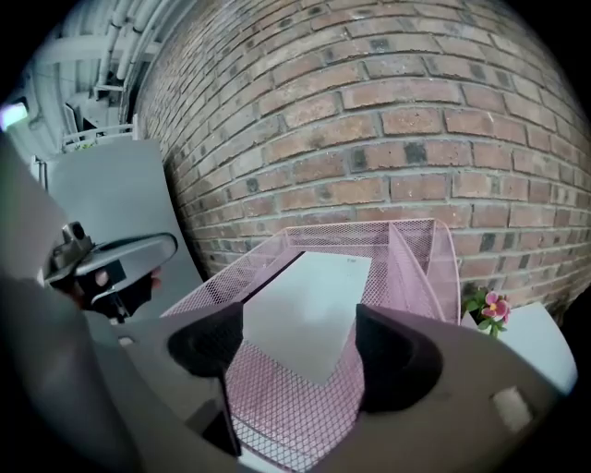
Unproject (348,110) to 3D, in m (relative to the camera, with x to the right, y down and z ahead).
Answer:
(0.098, -0.230, 0.195)

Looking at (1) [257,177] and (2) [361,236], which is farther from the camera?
(1) [257,177]

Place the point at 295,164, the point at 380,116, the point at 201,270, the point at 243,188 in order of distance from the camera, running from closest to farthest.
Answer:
the point at 380,116
the point at 295,164
the point at 243,188
the point at 201,270

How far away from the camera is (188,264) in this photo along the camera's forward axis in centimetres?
55.4

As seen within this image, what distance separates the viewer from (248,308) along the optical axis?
0.580 feet

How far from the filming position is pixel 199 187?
46.3 centimetres

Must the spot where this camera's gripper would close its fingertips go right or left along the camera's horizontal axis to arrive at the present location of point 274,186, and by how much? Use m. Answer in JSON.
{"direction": "left", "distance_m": 0.041}

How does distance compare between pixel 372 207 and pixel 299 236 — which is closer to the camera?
pixel 372 207

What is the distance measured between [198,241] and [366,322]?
76.8 cm

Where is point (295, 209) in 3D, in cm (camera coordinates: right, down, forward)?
(0.1, -6.3, 32.5)

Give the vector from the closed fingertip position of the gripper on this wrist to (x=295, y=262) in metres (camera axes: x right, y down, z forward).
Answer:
(0.009, -0.001, 0.162)

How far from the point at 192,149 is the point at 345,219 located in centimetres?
58.5

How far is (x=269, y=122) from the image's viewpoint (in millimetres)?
263

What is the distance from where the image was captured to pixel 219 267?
0.615m

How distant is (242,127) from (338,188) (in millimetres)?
291

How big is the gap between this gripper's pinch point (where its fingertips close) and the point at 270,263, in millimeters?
198

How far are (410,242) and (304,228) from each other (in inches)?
9.09

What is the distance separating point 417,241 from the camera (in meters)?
0.224

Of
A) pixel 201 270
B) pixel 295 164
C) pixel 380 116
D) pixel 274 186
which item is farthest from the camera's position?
pixel 201 270

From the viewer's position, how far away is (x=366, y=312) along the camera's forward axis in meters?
0.073

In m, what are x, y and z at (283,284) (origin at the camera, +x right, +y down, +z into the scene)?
(-0.019, 0.076, 0.215)

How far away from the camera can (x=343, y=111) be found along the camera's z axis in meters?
0.199

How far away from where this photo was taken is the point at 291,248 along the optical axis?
360 millimetres

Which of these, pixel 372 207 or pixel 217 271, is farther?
pixel 217 271

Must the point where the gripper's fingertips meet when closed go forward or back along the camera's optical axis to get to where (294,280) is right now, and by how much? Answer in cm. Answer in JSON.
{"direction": "forward", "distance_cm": 11.2}

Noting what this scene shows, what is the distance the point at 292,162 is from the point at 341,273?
244mm

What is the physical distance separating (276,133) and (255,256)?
26.9 centimetres
